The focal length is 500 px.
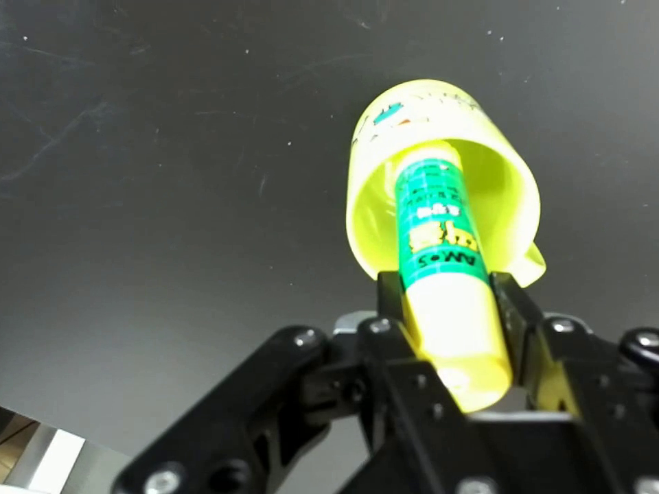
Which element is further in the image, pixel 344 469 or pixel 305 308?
pixel 344 469

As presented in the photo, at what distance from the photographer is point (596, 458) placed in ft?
0.25

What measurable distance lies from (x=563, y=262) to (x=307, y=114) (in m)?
0.20

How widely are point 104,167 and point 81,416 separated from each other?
0.795 ft

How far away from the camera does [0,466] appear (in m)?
1.23

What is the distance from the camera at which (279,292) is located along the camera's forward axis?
368 mm

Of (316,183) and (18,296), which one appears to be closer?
(316,183)

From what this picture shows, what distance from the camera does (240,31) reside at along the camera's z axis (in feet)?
0.92

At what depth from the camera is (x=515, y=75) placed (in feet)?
0.92

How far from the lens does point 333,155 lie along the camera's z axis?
0.31 meters

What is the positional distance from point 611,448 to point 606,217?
0.946ft

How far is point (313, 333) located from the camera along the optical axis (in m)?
0.12

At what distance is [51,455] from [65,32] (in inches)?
26.44

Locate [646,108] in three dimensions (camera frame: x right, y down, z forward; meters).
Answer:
(0.186, -0.081, 0.286)

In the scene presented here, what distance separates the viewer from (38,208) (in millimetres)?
344

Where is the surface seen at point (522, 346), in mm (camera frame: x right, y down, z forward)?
(55, 28, 139)

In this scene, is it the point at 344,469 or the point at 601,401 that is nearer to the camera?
the point at 601,401
